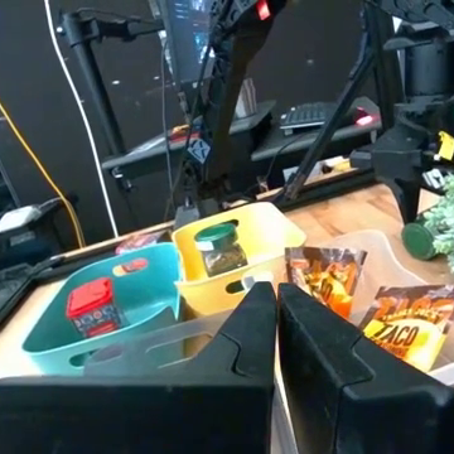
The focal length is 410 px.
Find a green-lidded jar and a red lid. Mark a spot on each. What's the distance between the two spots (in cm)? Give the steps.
Green-lidded jar: at (216, 244), depth ≈ 40.8 cm
Red lid: at (90, 296), depth ≈ 42.1 cm
Gap across the image ≈ 14.2 cm
Depth gap = 42.1 - 40.8 = 1.3 cm
Total distance = √(gap across the image² + depth gap²) = √(14.2² + 1.3²) = 14.3 cm
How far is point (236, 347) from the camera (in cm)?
6.8
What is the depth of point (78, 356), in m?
0.35
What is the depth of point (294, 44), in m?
2.91
